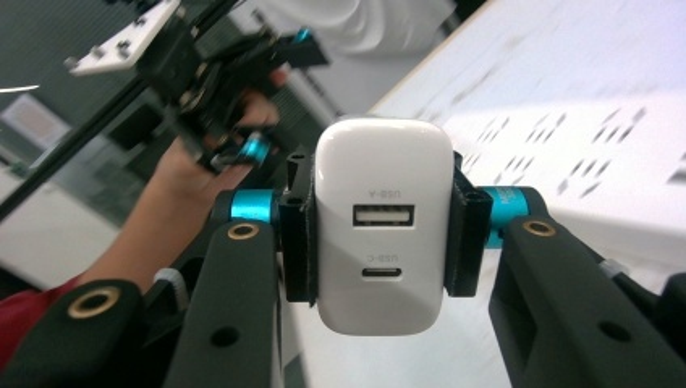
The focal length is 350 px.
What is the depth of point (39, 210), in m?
1.76
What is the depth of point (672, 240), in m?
0.14
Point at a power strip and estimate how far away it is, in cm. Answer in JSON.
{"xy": [596, 151], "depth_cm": 18.5}
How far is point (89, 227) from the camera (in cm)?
184.7
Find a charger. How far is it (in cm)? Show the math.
Position in the image: (384, 162)
Endpoints: (317, 227), (447, 227)
Apparent size = 447 − 317 = 130 px
Physical size ≈ 3.1 cm
Depth = focal length × physical size / apparent size = 350 × 3.1 / 130 = 8.3 cm
